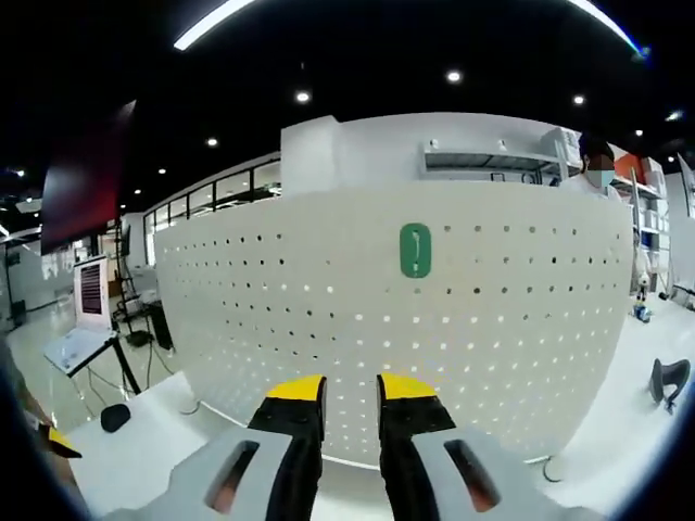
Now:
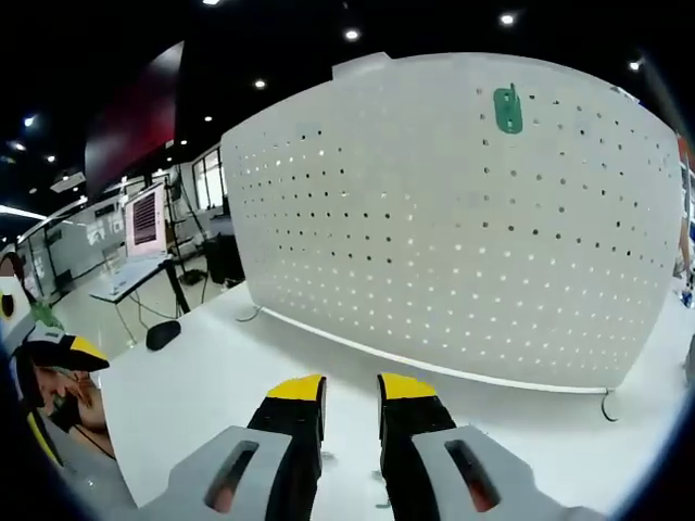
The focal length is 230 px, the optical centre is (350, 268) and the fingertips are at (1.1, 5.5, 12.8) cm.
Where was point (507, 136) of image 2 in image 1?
[412, 281]
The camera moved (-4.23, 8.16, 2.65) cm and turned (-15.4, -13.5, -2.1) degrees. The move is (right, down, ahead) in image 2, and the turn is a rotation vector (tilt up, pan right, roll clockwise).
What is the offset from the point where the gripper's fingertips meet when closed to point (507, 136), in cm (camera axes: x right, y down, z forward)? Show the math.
Same point in image 1: (412, 281)
Lens distortion: too large to triangulate
Estimated depth ≈ 14.1 cm
Right of the camera ≈ 13.7 cm
Down from the camera ≈ -11.6 cm
From the fingertips = (right, down, depth) - fingertips = (13.7, -11.6, 14.1) - (1.1, 5.5, 12.8) = (12.6, -17.1, 1.3) cm
Between the fingers? no
